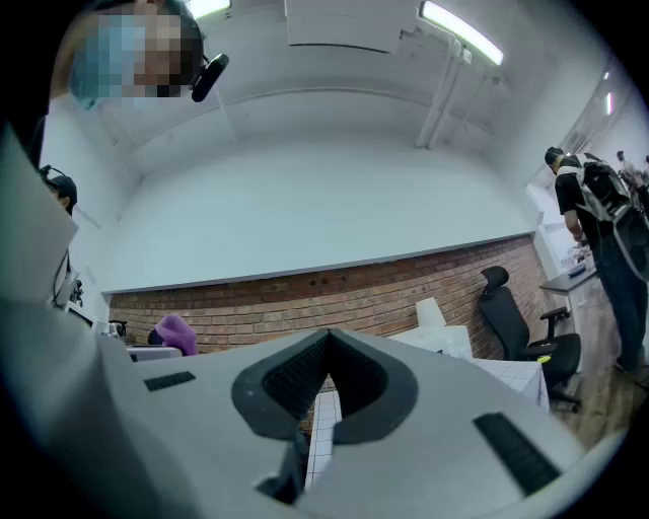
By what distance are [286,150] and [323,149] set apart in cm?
37.4

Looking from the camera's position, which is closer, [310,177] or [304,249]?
[304,249]

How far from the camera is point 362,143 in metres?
1.431

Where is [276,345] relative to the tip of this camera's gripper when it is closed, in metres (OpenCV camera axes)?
(-0.024, 0.001, -0.025)

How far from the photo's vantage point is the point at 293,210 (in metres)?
1.002

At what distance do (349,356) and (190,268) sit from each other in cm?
118.2

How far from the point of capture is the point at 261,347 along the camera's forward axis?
0.256 ft

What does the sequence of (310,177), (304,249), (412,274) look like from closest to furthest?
(304,249)
(412,274)
(310,177)

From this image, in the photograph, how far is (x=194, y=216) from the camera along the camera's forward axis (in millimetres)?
987

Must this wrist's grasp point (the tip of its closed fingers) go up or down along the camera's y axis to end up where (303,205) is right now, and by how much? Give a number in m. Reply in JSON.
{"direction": "up", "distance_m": 0.398}

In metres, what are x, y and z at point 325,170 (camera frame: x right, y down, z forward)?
(-0.025, -0.707, 1.190)

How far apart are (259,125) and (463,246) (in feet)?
7.682

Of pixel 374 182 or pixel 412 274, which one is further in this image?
pixel 374 182

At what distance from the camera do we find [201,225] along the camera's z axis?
37.43 inches

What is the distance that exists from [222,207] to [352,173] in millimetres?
1073

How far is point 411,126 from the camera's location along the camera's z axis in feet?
5.027

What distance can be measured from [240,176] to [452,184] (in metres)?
2.048

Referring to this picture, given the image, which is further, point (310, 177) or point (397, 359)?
point (310, 177)

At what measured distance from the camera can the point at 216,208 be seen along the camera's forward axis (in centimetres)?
101.4

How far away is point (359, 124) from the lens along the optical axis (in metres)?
1.530

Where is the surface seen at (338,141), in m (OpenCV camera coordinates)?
(0.109, -1.222, 1.426)

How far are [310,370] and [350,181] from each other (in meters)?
1.255

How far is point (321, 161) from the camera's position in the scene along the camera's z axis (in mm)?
1247

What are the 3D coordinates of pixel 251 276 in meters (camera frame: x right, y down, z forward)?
(-0.434, 0.121, 0.820)

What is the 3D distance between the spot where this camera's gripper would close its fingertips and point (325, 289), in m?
0.835

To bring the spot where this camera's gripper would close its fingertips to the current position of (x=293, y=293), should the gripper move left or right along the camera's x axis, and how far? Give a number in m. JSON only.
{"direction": "left", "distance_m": 0.204}

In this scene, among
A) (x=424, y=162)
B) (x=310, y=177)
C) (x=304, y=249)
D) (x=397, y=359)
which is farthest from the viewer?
(x=424, y=162)
